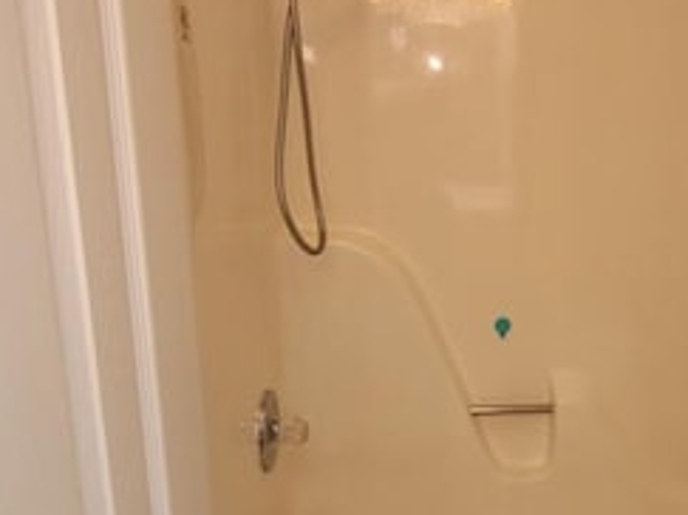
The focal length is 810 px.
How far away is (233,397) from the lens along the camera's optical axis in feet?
4.86

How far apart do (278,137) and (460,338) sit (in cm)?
62

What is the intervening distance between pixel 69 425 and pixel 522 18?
1.54m

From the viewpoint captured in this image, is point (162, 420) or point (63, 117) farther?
point (162, 420)

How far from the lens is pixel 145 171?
28.8 inches

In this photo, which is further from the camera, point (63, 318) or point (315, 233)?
point (315, 233)

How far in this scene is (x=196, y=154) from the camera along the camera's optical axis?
1.37 metres

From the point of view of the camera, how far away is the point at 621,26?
1.85 m

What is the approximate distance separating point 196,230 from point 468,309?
0.83m

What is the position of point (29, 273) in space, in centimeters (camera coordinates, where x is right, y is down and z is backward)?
(-19, 1, -57)

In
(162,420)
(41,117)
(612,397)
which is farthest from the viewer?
(612,397)

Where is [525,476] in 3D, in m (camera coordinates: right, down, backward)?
(0.46, 0.55, -1.96)

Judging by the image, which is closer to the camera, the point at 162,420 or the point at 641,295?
the point at 162,420

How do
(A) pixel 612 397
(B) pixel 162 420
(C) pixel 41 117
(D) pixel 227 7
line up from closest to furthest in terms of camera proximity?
(C) pixel 41 117 → (B) pixel 162 420 → (D) pixel 227 7 → (A) pixel 612 397

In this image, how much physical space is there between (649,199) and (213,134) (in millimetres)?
1024

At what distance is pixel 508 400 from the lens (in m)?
1.97

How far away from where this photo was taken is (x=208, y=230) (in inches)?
55.9

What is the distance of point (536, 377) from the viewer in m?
1.97

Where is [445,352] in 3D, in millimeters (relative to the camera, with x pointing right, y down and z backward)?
(253, 232, -1952)

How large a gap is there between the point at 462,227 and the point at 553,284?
0.86 ft

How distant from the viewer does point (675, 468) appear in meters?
1.93

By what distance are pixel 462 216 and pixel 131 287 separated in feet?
4.34

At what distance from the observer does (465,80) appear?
1902 millimetres
